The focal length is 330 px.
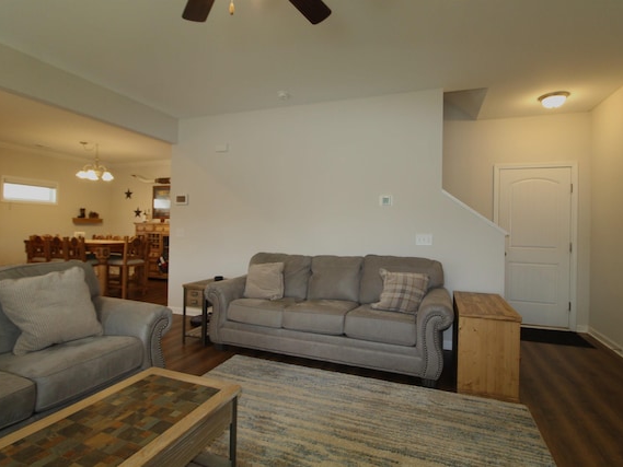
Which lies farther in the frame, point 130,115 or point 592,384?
point 130,115

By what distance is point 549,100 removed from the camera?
11.5ft

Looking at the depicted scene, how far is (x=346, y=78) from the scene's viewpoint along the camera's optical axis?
10.6 ft

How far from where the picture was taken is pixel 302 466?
1631 mm

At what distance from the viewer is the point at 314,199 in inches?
154

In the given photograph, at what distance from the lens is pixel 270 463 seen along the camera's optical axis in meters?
1.65

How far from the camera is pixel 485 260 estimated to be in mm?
3301

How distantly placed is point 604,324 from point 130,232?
8748 mm

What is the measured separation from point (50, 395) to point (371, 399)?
6.16 feet

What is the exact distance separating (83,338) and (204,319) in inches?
51.9

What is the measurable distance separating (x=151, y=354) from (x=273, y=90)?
2.80 metres

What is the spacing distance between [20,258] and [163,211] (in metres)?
2.75

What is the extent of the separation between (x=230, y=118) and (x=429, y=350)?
360 cm

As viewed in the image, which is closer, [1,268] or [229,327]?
[1,268]

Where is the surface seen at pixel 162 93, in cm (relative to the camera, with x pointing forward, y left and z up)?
(368, 168, 158)

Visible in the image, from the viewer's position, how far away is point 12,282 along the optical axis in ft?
6.20

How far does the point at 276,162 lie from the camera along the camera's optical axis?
4.08 meters

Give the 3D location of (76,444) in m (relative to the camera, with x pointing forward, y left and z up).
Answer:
(1.13, 0.82, -0.73)

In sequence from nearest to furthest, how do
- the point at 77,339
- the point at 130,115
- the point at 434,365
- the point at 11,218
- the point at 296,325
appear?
the point at 77,339 < the point at 434,365 < the point at 296,325 < the point at 130,115 < the point at 11,218

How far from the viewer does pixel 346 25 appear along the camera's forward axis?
2.39 meters

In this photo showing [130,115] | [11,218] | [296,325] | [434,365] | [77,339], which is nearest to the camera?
[77,339]

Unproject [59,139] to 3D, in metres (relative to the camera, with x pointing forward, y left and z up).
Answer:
(5.70, 4.39, 1.64)
